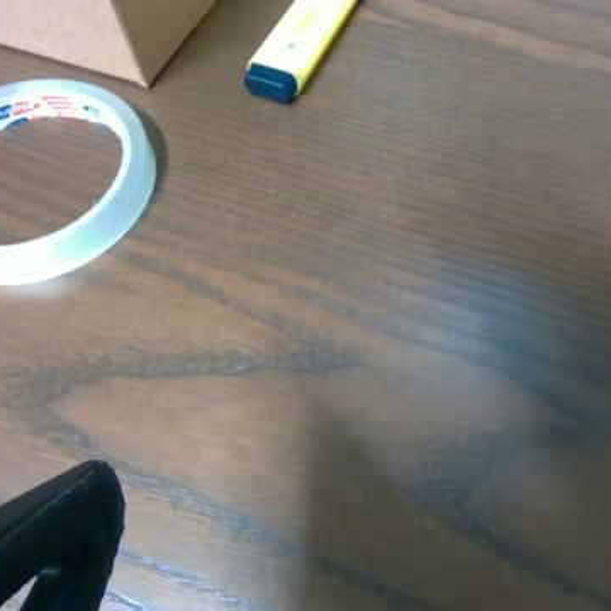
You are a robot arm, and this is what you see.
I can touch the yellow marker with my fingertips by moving 0.044 m left, 0.069 m up and 0.198 m forward.
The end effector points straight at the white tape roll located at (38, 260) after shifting 0.126 m left and 0.002 m up.
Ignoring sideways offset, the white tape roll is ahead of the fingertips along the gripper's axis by 0.115 m.
